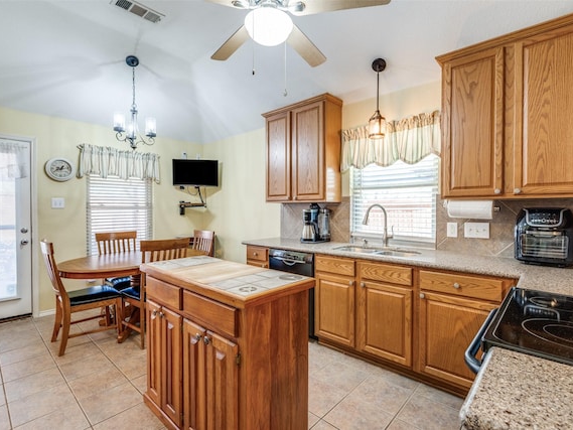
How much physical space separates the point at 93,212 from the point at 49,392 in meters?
2.42

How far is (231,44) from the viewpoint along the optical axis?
193 cm

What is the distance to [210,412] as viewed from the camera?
1.36 meters

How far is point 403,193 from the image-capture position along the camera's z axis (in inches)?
114

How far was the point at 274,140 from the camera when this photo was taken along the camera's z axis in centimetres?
353

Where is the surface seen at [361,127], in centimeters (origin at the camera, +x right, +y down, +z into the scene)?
(78, -91, 305)

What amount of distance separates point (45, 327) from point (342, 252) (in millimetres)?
3286

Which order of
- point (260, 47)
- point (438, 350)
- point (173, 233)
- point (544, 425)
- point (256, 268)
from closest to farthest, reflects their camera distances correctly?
point (544, 425) → point (256, 268) → point (438, 350) → point (260, 47) → point (173, 233)

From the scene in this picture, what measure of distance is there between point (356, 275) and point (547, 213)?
4.33ft

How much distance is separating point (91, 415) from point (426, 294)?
2.34 m

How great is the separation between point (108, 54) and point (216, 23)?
48.8 inches

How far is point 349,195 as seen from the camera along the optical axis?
10.5 ft

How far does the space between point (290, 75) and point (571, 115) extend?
7.42 feet

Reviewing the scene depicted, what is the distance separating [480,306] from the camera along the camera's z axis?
1.86 m

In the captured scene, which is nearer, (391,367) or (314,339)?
(391,367)

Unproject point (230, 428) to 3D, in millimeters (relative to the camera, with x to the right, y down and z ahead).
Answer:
(-243, 918, 1255)

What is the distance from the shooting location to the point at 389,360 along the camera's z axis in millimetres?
2285

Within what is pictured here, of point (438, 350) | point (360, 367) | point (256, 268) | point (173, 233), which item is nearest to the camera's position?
point (256, 268)

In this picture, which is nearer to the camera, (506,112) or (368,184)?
(506,112)

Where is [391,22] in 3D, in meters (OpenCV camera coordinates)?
(0.81, -1.49, 2.27)

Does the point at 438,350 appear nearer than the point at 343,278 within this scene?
Yes

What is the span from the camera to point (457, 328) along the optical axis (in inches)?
77.1

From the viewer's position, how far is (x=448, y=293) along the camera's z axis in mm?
1991
